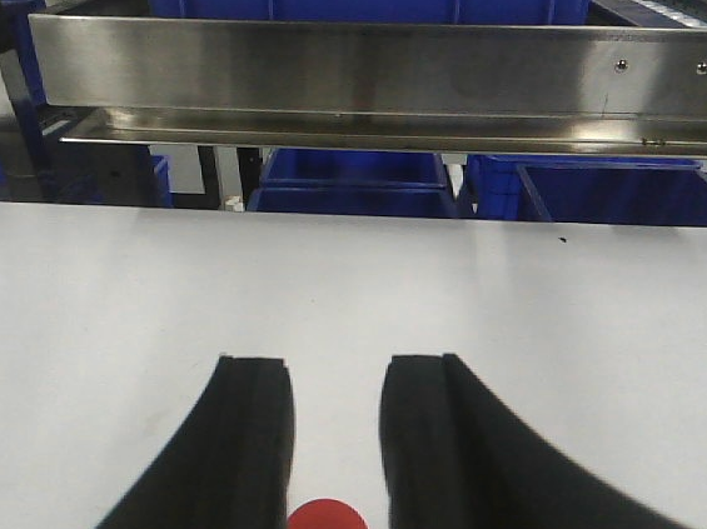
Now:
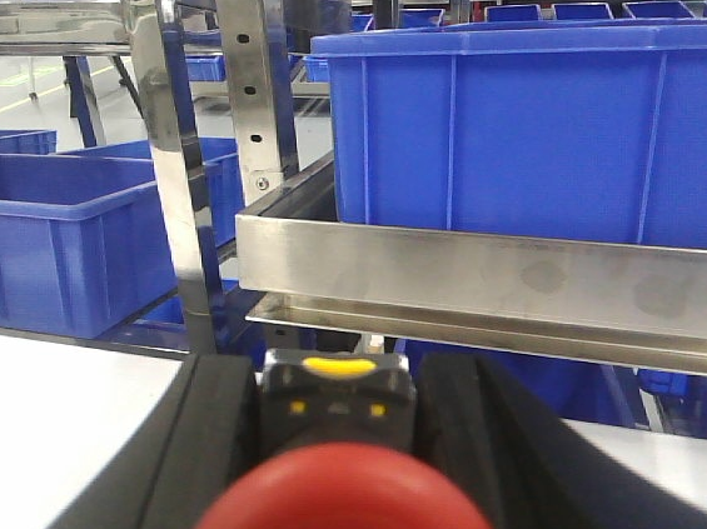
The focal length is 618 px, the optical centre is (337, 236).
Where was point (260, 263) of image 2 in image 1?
[67, 71]
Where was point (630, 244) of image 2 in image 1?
[447, 24]
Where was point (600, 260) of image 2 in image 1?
[421, 43]
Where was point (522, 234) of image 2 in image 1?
[348, 23]
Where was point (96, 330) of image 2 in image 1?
out of view
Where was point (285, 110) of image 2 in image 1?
out of view
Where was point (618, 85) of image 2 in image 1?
out of view
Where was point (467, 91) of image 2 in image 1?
out of view
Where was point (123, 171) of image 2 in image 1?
out of view
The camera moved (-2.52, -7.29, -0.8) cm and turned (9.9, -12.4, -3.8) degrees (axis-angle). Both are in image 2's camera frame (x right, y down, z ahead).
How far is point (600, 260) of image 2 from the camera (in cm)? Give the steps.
Match in image 1: (421, 43)
Lens distortion: small
With the camera's turn undone = (421, 43) rotated by (-9.9, 12.4, 3.8) degrees = (567, 159)
Disparity in y = 159 - 260 = -101 px
Pixels from centre = 159 - 236 = -77 px
Depth = (focal length * move down - pixels from centre * move ahead) / disparity = (618 * (-7.29) - (-77) * (-0.8)) / (-101) = (-4505.22 - 61.6) / (-101) = -4566.82 / (-101) = 45.2 cm
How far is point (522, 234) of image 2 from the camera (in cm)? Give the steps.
Match in image 1: (348, 23)
Lens distortion: small
With the camera's turn undone = (348, 23) rotated by (-9.9, 12.4, 3.8) degrees = (492, 138)
Disparity in y = 138 - 234 = -96 px
Pixels from centre = 138 - 236 = -98 px
Depth = (focal length * move down - pixels from centre * move ahead) / disparity = (618 * (-7.29) - (-98) * (-0.8)) / (-96) = (-4505.22 - 78.4) / (-96) = -4583.62 / (-96) = 47.7 cm
